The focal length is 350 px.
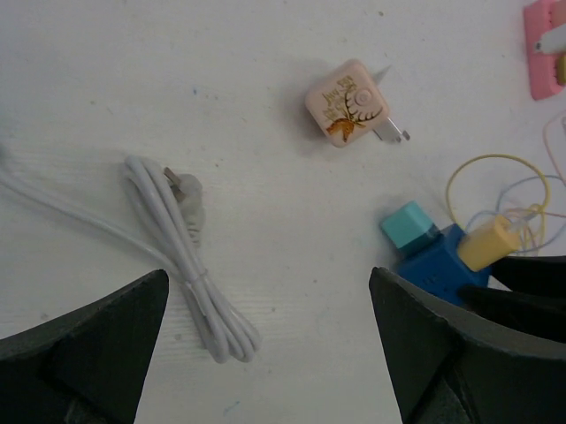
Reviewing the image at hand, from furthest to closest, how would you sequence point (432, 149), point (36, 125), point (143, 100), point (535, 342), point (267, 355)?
point (432, 149), point (267, 355), point (143, 100), point (36, 125), point (535, 342)

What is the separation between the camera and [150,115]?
0.883ft

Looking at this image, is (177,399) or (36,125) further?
(177,399)

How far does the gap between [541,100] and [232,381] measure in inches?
24.92

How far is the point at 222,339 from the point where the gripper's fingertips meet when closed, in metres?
0.13

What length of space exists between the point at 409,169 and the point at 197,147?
24.8 centimetres

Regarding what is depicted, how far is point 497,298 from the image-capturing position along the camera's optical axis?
0.956 feet

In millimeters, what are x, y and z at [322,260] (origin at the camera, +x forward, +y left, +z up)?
(343, -33, -45)

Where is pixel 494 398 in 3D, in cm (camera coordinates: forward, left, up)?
(6.2, -3.8, -3.4)

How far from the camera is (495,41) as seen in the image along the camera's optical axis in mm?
503

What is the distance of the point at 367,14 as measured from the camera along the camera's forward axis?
1.256 feet

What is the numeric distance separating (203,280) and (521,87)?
0.57m

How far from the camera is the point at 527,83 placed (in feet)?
1.78

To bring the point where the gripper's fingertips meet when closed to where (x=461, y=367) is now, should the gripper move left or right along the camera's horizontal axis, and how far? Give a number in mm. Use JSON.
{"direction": "right", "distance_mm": 45}

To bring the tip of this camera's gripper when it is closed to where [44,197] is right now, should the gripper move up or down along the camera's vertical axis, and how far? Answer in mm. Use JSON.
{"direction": "up", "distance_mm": 35}

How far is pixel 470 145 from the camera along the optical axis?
18.33 inches

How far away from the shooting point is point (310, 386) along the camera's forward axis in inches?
13.07

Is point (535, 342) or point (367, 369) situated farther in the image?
point (367, 369)

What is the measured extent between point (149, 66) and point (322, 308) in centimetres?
26.4

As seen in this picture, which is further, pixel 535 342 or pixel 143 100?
pixel 143 100

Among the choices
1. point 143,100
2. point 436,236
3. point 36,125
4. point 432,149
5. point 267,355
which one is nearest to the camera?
point 36,125

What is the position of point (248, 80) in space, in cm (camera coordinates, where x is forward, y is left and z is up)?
(31.0, 3.7, 12.1)

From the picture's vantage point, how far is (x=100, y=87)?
25.3 centimetres

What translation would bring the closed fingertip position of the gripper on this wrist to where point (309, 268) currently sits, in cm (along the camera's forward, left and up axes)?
(18.7, -2.9, -2.7)

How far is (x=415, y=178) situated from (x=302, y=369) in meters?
0.25

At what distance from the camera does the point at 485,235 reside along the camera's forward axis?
1.000 ft

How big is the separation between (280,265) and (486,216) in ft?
1.08
